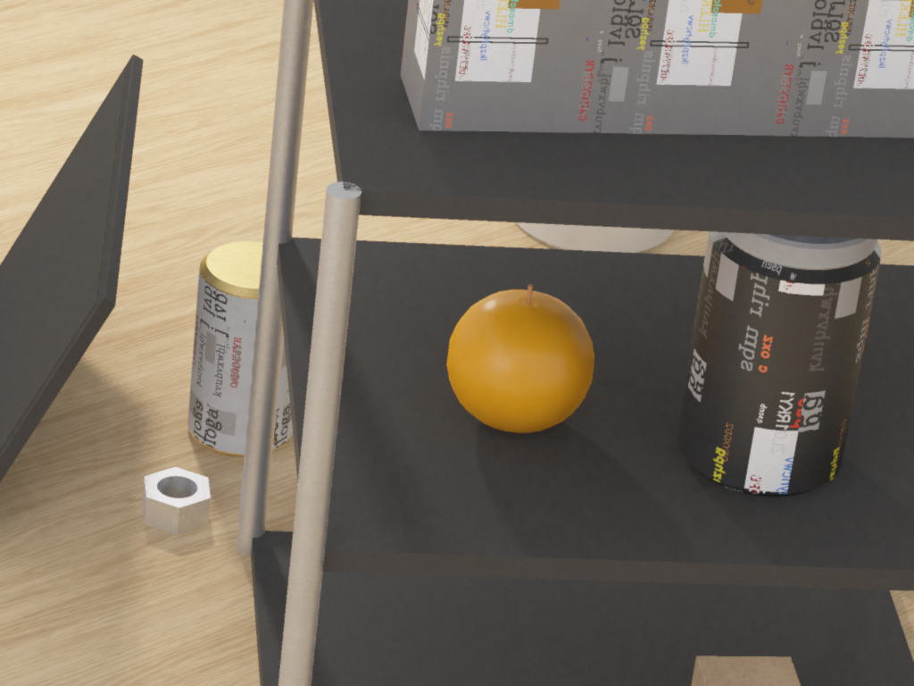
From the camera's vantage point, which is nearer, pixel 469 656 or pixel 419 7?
pixel 419 7

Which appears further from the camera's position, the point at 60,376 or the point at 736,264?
the point at 60,376

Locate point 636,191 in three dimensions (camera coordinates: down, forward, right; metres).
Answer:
(-0.071, 1.657, 0.085)

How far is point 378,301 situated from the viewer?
1.947 metres

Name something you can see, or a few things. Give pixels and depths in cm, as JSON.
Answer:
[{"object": "jar", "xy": [776, 359], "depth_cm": 176.7}]

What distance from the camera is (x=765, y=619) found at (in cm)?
207.6

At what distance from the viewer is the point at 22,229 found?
7.577 feet

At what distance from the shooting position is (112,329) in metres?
2.308

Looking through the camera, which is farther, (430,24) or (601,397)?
(601,397)

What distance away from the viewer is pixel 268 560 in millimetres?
2075

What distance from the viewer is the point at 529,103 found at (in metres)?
1.688

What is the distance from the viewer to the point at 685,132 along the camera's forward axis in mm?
1711

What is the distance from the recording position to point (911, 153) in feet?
5.648

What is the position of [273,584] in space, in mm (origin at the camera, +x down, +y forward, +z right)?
(141, 2054, -107)

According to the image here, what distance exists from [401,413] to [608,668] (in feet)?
0.833

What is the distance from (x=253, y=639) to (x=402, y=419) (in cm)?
24.3

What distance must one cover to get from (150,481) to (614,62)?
1.815ft

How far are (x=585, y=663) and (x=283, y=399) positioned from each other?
28.4 cm
